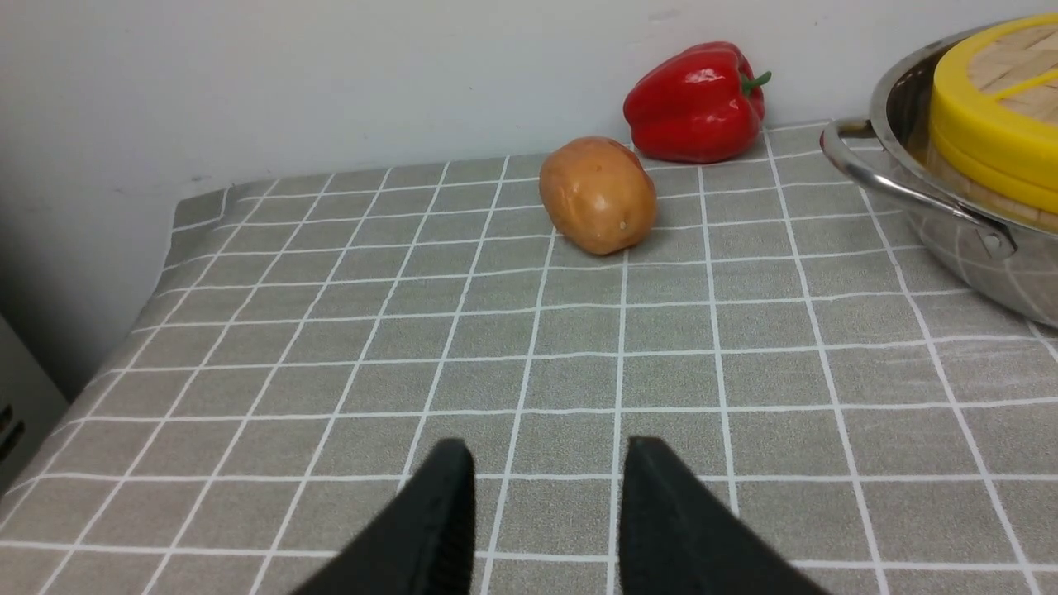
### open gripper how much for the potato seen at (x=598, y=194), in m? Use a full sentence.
The real width of the potato seen at (x=598, y=194) is roughly 0.060m.

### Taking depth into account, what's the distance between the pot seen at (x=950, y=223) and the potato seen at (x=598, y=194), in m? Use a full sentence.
The segment joining the pot seen at (x=950, y=223) and the potato seen at (x=598, y=194) has a length of 0.170m.

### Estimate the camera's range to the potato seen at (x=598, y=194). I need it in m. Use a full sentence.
The potato seen at (x=598, y=194) sits 0.410m from the camera.

